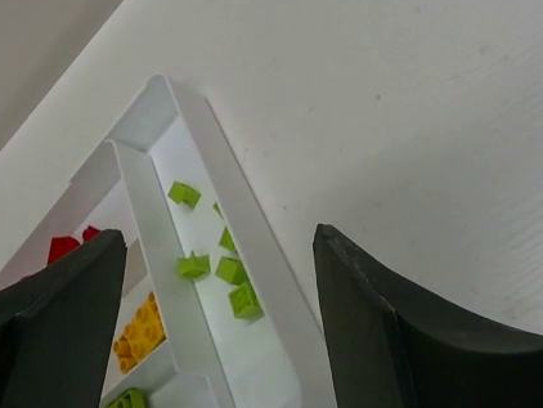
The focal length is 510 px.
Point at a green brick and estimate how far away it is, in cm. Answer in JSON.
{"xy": [243, 297], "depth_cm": 29.9}
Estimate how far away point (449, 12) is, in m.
0.278
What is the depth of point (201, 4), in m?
0.450
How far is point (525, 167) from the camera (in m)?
0.228
